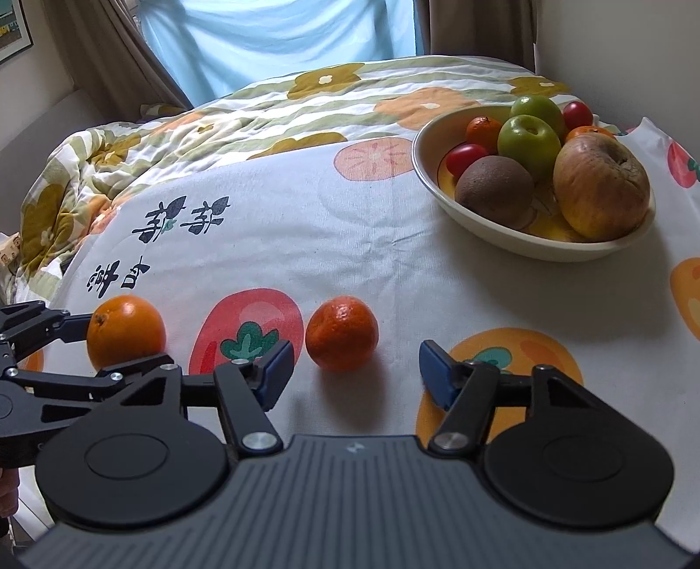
> Give me the range from the camera to point (596, 248). In mm, please. Tell me briefly.
Looks like 143 mm.
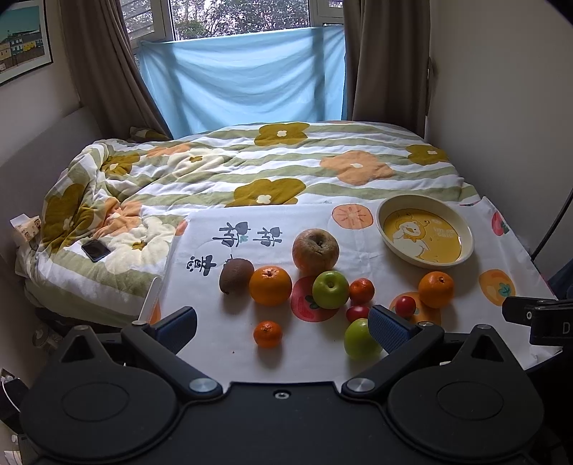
> Give me the range from the camera to point (176, 53). In mm, please. Tell me briefly.
Looks like 1244 mm.
